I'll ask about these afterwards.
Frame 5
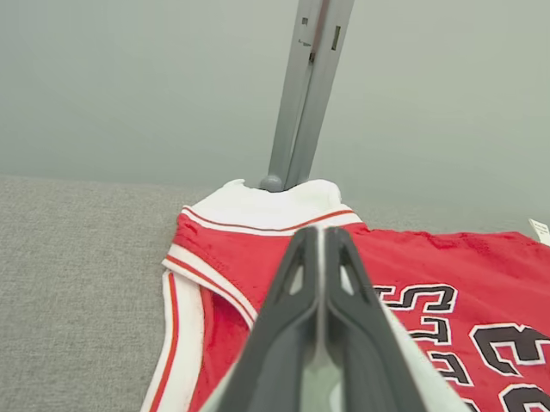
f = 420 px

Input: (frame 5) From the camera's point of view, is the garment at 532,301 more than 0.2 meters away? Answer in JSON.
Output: {"value": true}
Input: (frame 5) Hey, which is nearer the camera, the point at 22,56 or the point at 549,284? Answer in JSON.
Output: {"value": "point at 549,284"}
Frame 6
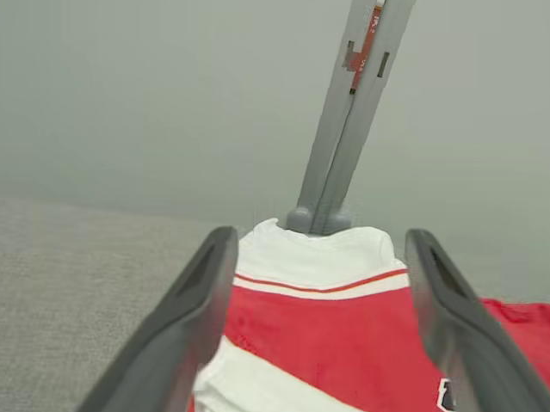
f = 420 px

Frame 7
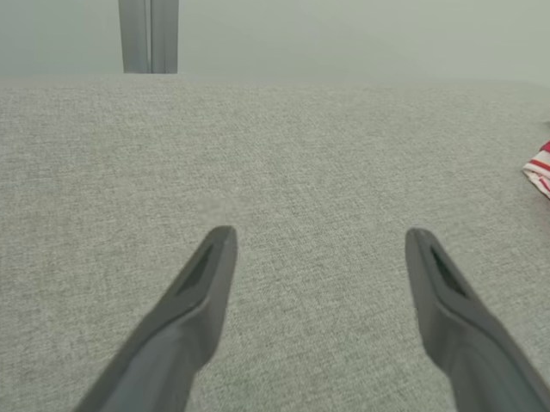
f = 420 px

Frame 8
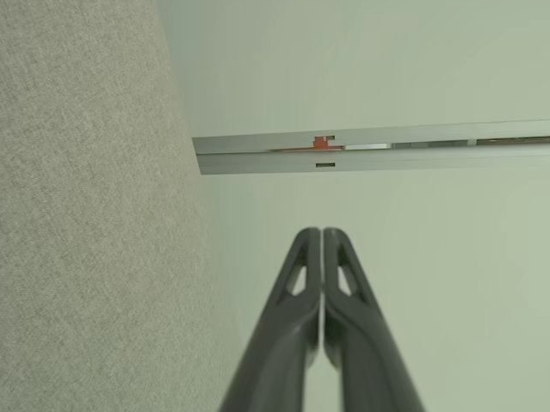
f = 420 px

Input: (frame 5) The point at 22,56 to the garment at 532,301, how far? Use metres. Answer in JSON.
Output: {"value_m": 0.67}
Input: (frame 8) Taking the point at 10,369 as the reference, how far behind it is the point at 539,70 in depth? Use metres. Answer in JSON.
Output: {"value_m": 0.45}
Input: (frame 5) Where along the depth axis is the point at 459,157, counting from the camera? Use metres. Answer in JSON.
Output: {"value_m": 0.78}
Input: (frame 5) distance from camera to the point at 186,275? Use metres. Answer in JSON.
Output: {"value_m": 0.27}
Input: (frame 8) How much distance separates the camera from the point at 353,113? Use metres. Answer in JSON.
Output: {"value_m": 0.69}
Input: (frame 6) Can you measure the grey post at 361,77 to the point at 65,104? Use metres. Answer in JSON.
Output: {"value_m": 0.39}
